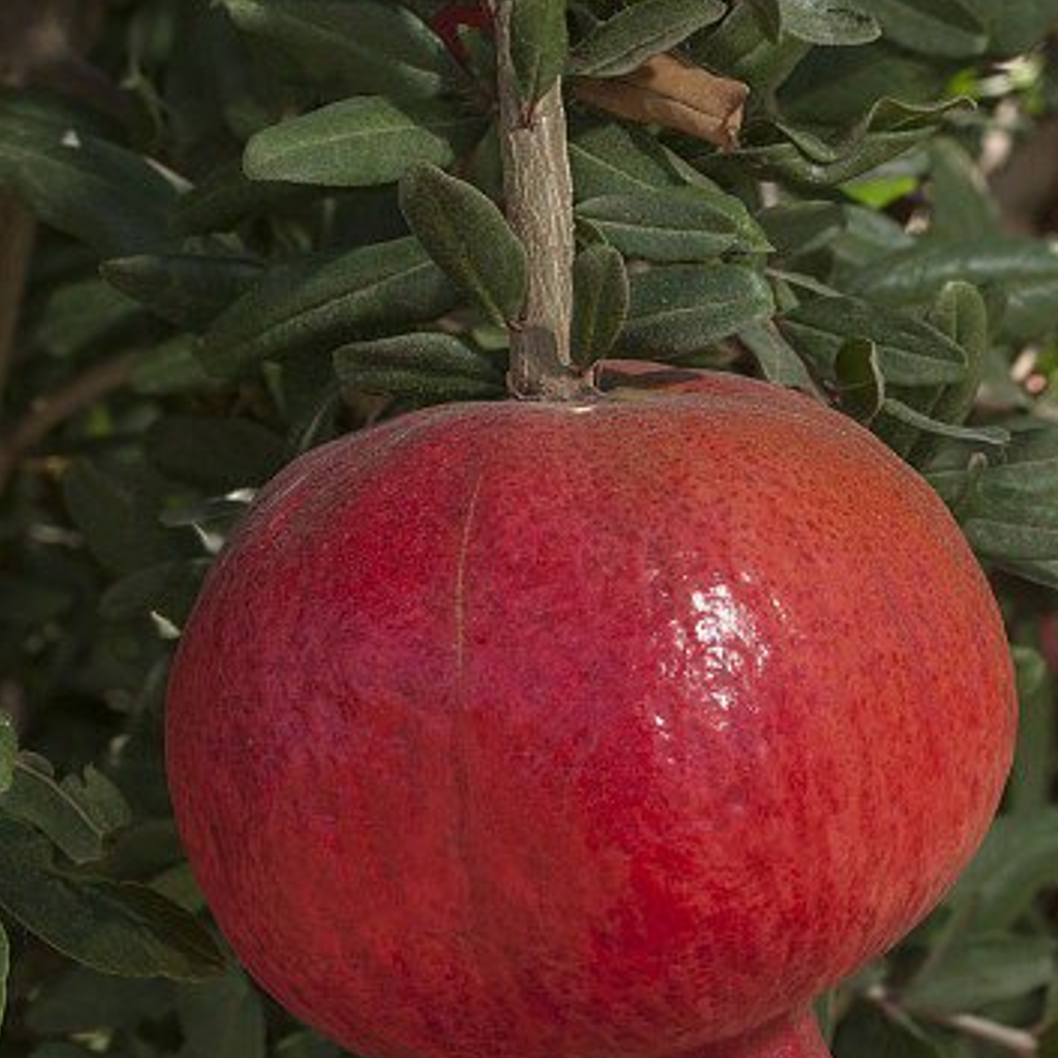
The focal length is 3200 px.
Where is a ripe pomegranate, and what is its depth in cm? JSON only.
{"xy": [600, 756], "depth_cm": 31.7}
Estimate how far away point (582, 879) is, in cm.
31.8
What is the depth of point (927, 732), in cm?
33.1
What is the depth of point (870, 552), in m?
0.332
